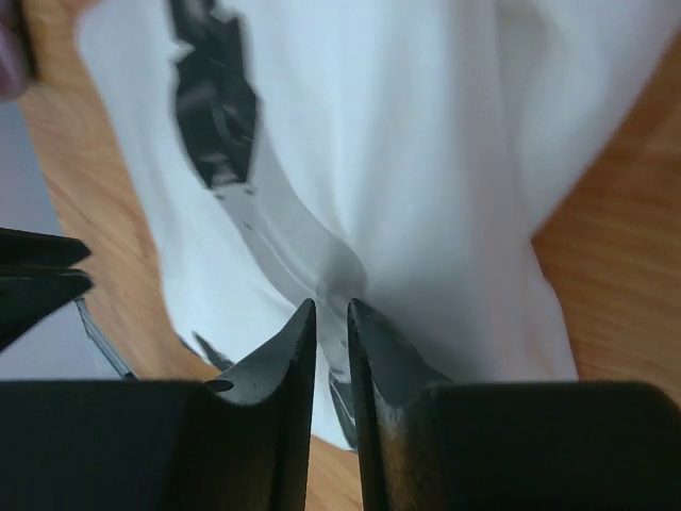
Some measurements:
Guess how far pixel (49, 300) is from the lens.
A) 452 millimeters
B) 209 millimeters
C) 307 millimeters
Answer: B
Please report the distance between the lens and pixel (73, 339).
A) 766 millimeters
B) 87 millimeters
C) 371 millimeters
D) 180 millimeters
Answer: A
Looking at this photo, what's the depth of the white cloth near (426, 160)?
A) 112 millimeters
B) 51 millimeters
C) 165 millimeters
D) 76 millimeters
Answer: A
